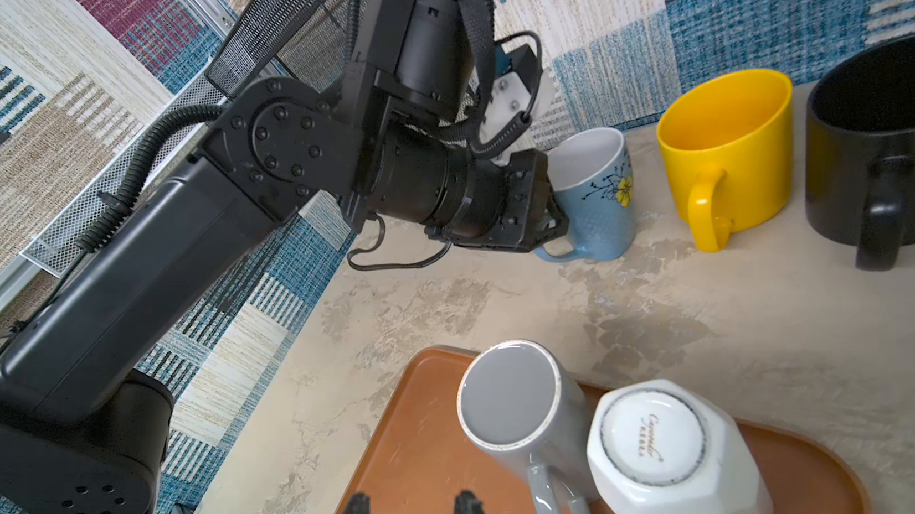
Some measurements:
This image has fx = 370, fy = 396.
1. If a tool sweeps the grey mug at (526, 415) rightward in the camera image, does the grey mug at (526, 415) get closer to the yellow mug at (714, 152)?
yes
2. If the grey mug at (526, 415) were moved slightly leftward in the frame, would it get farther from the yellow mug at (714, 152) in the image?
yes
3. Would a stick that only spans the distance from the camera to the grey mug at (526, 415) be long enough to touch the blue mug at (596, 227) from the camera?
no
4. If a portrait-mode effect kept the foreground crisp and blurred the background, which of the grey mug at (526, 415) or the blue mug at (596, 227) would end up sharper?
the grey mug
